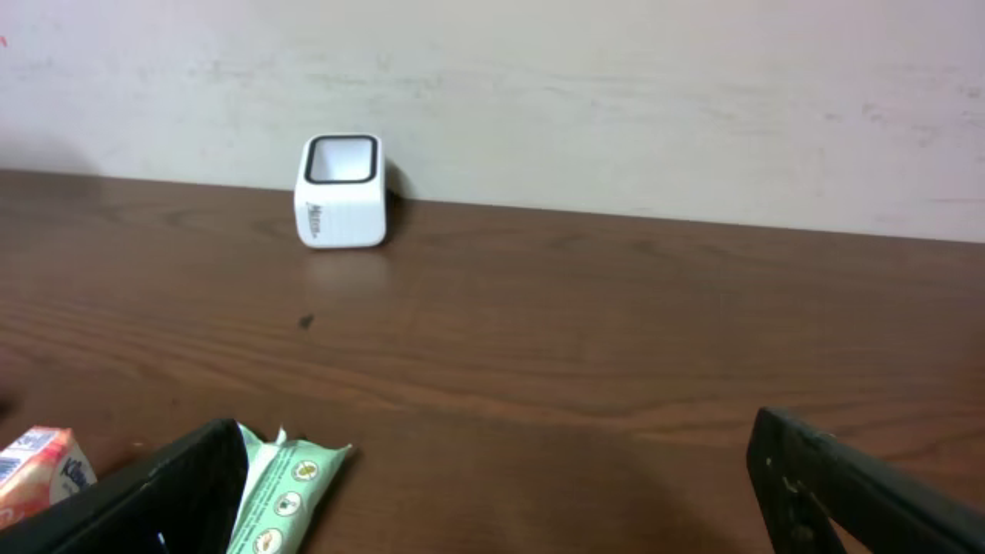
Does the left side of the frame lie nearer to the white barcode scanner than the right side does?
Yes.
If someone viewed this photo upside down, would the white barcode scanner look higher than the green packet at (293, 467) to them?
No.
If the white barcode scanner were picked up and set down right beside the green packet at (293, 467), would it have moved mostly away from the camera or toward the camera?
Toward the camera.
